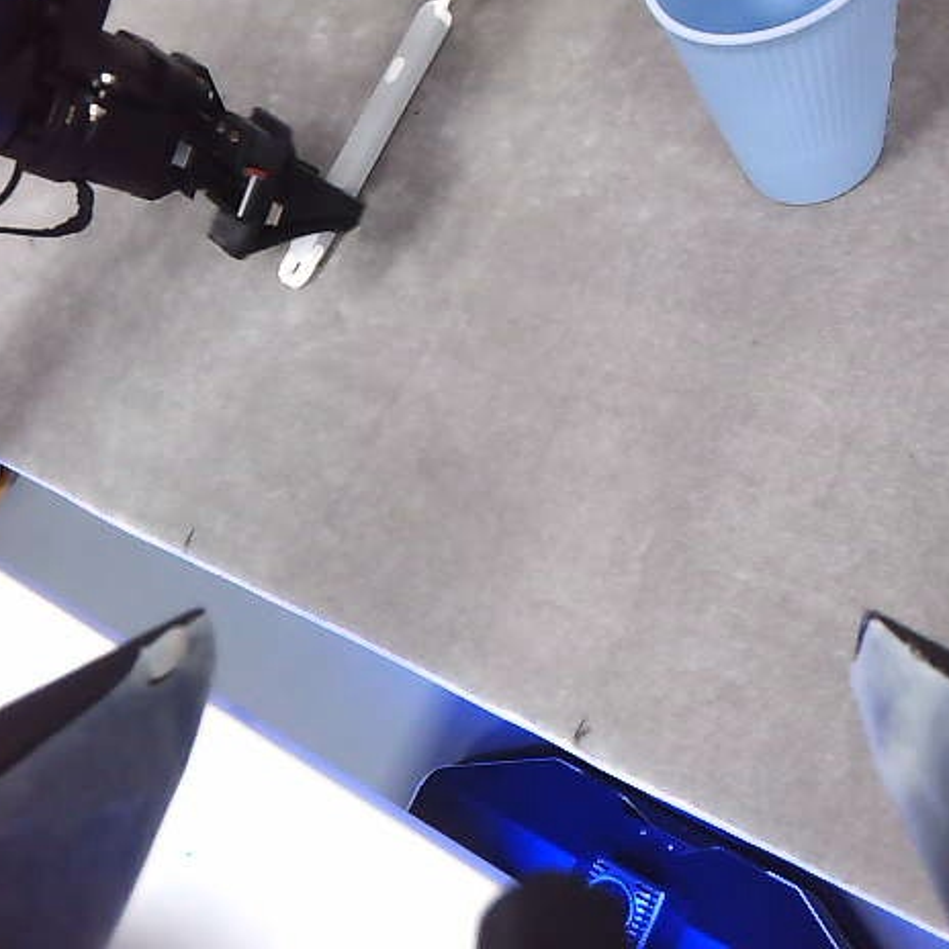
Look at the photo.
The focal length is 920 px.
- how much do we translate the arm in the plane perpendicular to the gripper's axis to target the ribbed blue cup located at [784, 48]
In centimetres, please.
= 7.5 to the right, then 8.6 up
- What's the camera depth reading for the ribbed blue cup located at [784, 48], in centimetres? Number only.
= 28.3
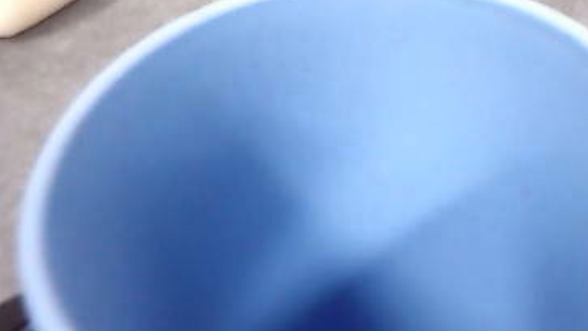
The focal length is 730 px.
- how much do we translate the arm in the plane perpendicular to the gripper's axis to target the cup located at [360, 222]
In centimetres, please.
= 0.3 to the left, then 0.0 up
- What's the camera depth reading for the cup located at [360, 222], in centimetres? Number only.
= 15.1
